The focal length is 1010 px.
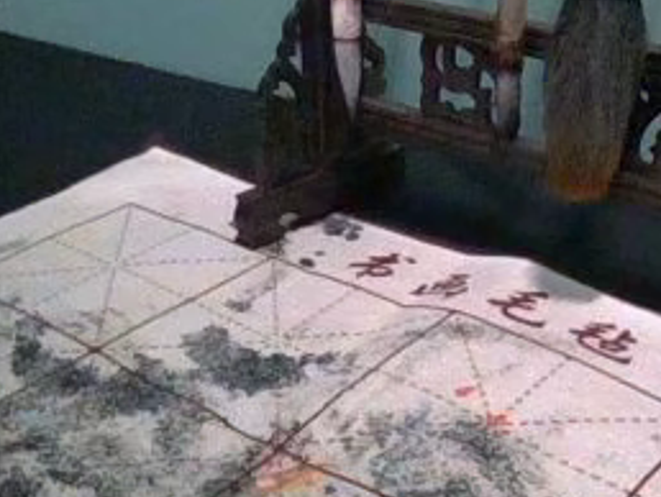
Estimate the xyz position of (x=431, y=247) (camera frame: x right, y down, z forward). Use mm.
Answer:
(45, 0, 451)

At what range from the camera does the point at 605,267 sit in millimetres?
422

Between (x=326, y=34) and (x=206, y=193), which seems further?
(x=206, y=193)

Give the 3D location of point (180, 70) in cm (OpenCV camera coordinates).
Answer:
(-10.3, -12.1, 70.3)

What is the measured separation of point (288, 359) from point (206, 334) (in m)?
0.038

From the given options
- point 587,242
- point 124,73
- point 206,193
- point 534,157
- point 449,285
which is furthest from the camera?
point 124,73

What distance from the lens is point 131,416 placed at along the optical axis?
0.350 metres

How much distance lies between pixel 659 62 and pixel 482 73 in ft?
0.258

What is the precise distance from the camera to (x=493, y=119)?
0.400m

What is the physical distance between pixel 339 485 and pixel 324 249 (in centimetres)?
16.3

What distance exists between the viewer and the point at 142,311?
41.4cm

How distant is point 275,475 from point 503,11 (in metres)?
0.181

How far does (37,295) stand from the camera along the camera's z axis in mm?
430

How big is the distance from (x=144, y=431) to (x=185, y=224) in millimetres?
161

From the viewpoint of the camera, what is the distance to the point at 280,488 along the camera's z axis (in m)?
0.312

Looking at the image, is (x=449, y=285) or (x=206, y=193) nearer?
(x=449, y=285)

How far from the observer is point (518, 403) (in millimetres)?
337

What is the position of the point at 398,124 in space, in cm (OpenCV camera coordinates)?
(2.9, -5.2, 43.6)

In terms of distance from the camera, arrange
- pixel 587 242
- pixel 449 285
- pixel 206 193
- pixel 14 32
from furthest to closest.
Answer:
pixel 14 32 → pixel 206 193 → pixel 587 242 → pixel 449 285

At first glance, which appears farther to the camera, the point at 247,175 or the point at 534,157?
the point at 247,175

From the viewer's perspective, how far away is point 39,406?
1.172 ft

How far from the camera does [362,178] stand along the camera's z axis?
49.0cm

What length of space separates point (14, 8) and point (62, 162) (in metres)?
0.310
